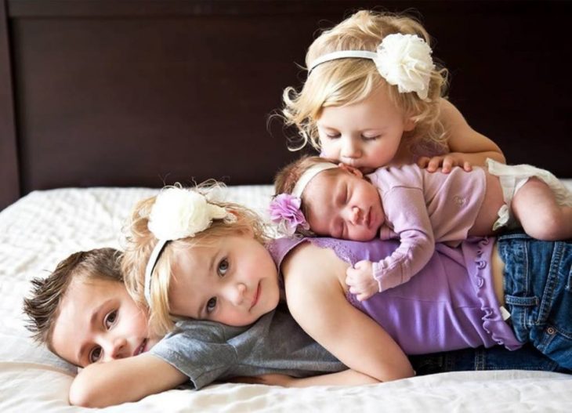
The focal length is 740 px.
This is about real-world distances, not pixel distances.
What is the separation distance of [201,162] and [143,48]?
45 centimetres

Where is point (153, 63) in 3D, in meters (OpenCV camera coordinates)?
(-0.47, -0.51, 2.64)

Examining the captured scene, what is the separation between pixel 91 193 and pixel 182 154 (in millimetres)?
369

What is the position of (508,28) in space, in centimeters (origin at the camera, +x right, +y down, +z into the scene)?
(79, -63, 264)

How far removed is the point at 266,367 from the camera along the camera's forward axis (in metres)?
1.26

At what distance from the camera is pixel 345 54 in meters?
1.37

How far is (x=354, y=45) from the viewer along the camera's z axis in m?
1.39

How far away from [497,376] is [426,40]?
670mm

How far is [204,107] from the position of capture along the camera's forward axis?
2680mm

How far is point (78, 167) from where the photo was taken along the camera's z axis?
8.95 feet

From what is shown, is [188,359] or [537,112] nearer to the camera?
[188,359]

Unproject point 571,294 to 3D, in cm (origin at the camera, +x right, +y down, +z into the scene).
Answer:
(47, 14, 121)

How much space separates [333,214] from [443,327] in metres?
0.27

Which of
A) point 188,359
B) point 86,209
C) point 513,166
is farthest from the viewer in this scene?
point 86,209

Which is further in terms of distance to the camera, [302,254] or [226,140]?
[226,140]

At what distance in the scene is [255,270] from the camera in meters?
1.24

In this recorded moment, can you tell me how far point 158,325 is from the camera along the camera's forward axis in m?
1.26

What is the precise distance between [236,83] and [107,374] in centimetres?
166

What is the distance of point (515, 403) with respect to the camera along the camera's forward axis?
39.9 inches

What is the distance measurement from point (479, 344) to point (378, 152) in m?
0.39

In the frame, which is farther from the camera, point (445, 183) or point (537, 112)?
point (537, 112)

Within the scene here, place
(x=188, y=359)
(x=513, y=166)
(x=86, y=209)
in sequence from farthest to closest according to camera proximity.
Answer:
(x=86, y=209), (x=513, y=166), (x=188, y=359)

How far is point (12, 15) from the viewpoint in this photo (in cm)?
258
